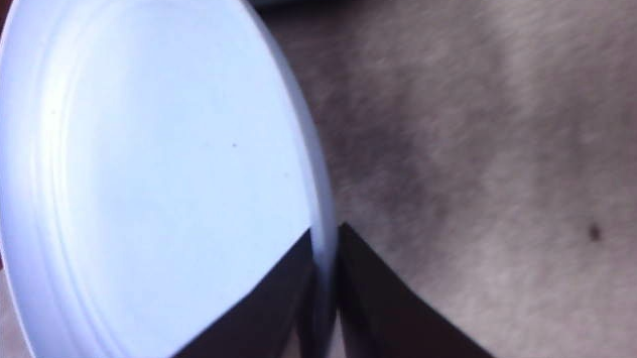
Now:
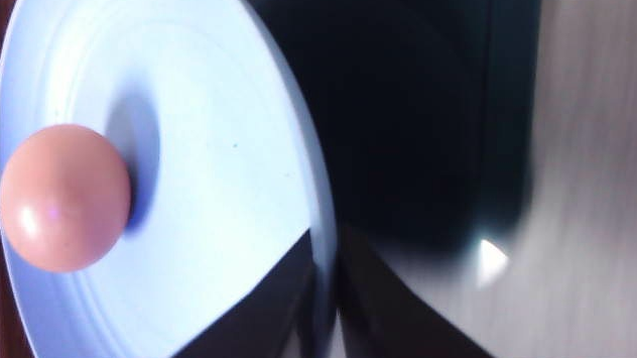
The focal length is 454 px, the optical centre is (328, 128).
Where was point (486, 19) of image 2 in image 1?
out of view
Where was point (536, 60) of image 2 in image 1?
out of view
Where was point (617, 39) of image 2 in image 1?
out of view
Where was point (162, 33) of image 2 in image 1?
out of view
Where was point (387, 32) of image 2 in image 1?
out of view
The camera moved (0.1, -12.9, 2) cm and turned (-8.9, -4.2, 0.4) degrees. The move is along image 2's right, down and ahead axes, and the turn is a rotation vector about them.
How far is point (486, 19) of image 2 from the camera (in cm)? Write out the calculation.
Match in image 1: out of view, so can't triangulate
Depth by eye ~ 13.1 cm
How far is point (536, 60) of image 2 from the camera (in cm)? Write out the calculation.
Match in image 1: out of view, so can't triangulate
Depth by eye ~ 12.8 cm
